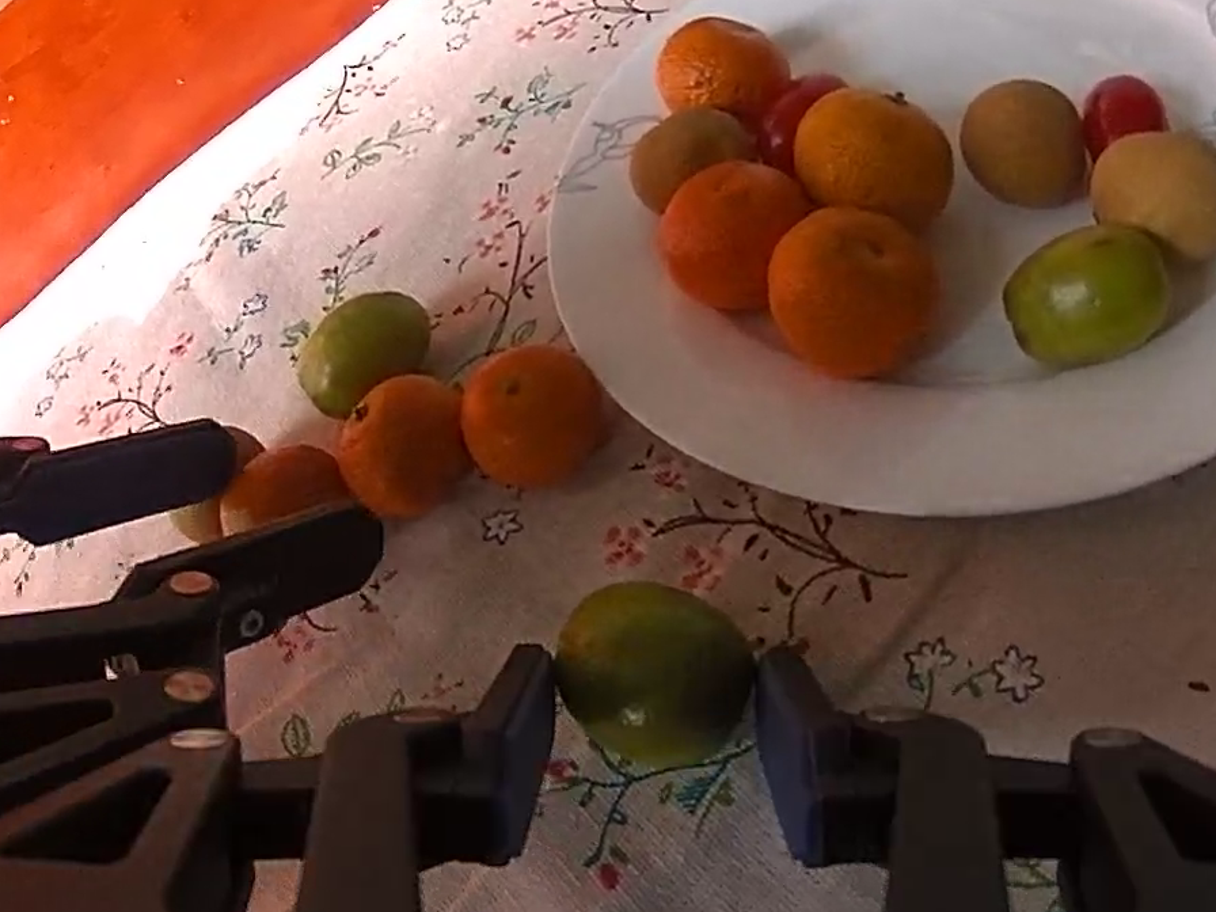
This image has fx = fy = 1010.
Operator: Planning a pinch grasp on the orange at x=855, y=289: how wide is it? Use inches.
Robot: Something like 1.2in.
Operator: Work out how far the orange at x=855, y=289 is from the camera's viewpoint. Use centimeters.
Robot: Looks like 17.6cm.
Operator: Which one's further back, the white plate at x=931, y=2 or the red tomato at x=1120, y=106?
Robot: The white plate is further away.
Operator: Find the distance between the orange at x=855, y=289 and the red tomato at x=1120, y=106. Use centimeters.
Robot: Close to 7.5cm.
